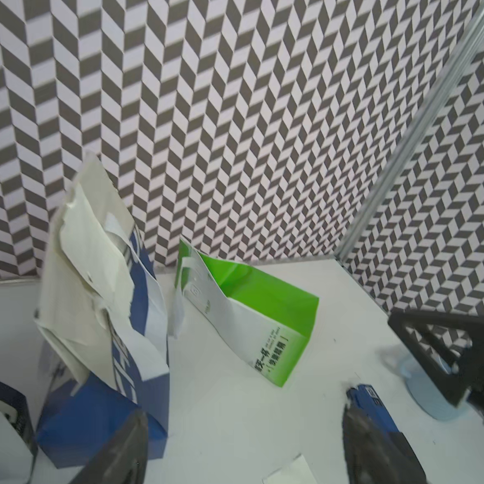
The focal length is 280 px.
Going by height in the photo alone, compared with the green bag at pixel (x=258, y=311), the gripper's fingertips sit lower.
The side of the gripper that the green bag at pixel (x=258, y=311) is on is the right.
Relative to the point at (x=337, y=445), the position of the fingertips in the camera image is higher.
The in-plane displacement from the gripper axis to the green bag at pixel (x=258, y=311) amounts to 2 inches to the right and 7 inches down.
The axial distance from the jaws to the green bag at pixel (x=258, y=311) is 11 inches.
